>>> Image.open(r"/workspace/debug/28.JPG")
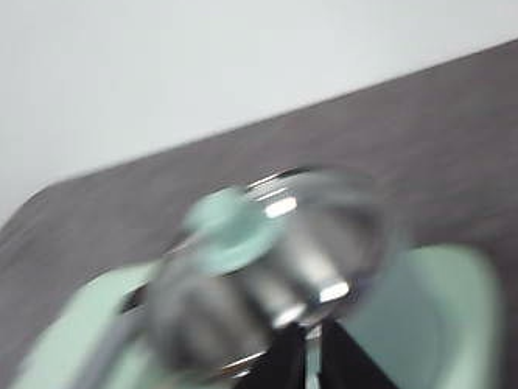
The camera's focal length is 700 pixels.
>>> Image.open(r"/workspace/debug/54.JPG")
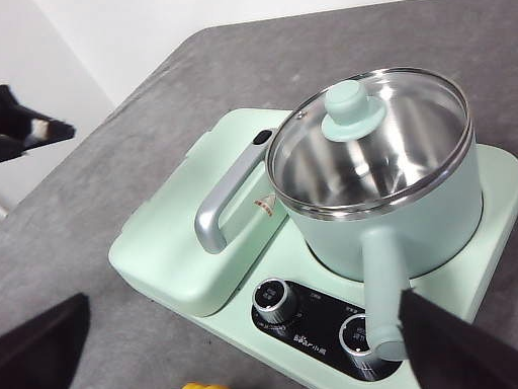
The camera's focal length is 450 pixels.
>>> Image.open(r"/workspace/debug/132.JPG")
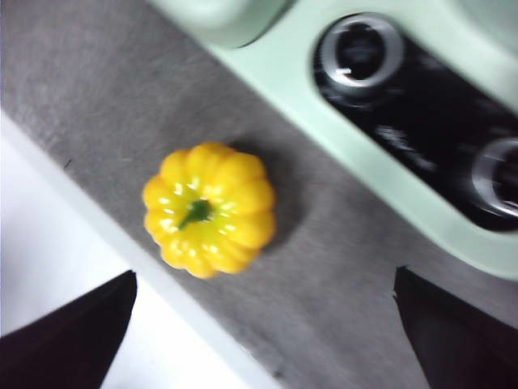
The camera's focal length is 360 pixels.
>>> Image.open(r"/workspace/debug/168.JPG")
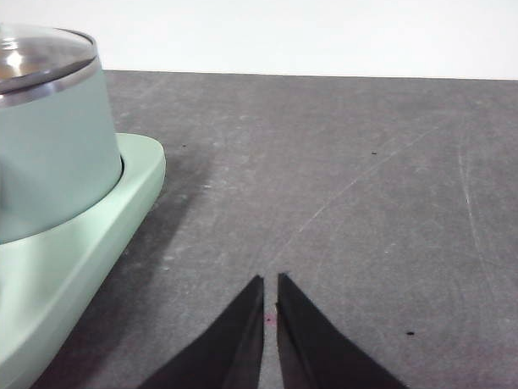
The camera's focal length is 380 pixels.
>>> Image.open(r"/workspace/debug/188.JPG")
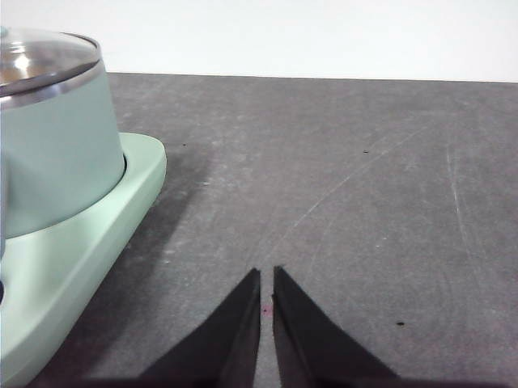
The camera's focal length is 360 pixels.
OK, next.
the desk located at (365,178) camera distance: 39.5 cm
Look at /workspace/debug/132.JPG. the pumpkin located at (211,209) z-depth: 20.9 cm
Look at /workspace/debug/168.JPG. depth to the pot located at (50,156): 22.9 cm
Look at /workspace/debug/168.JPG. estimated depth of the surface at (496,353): 22.9 cm
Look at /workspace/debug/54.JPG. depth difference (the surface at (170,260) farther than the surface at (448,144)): 12.4 cm
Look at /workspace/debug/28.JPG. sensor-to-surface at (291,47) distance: 83.7 cm
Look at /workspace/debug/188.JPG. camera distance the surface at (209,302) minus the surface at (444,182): -12.9 cm
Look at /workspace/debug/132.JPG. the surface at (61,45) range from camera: 28.6 cm
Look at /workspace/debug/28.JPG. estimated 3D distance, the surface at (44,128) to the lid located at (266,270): 76.8 cm
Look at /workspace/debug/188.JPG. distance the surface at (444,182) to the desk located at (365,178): 8.2 cm
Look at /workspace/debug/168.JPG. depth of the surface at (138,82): 66.0 cm
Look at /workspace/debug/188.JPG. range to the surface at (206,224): 33.0 cm
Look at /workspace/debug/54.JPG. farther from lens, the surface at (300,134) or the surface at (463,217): The surface at (300,134)
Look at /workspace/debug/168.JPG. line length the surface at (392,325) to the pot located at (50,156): 23.6 cm
